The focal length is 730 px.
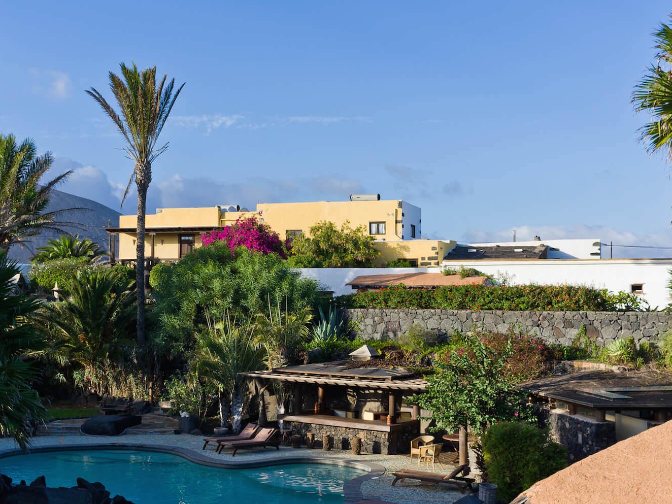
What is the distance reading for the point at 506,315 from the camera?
83.4 feet

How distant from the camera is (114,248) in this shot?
46.5m

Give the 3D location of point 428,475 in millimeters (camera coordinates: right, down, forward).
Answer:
(2004, 4874, 15921)

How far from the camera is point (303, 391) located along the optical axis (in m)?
23.8

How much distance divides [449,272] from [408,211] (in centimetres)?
1498

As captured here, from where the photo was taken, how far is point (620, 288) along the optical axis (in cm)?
2989

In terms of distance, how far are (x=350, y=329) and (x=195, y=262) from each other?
24.2ft

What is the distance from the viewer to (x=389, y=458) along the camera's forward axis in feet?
65.6

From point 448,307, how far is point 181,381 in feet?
32.4

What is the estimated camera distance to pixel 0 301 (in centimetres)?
1035

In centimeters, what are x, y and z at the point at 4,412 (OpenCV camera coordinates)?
(-454, 221, 989)

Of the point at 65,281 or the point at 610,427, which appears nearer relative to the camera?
the point at 610,427

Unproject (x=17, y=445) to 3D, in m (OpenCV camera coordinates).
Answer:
(-9.26, 5.63, 20.94)

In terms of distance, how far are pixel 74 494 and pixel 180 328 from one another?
506 inches

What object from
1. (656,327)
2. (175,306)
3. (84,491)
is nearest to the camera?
(84,491)

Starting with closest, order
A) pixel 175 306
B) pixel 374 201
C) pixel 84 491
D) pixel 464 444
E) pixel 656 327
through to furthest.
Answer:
pixel 84 491
pixel 464 444
pixel 656 327
pixel 175 306
pixel 374 201

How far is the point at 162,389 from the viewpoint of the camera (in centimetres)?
2780

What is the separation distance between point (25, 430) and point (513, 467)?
29.9ft

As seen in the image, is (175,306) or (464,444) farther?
(175,306)

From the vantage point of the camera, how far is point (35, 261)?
39.6 meters

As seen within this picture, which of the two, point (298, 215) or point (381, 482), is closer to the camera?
point (381, 482)

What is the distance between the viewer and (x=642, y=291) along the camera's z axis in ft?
96.7

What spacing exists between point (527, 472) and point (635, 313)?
10918 mm
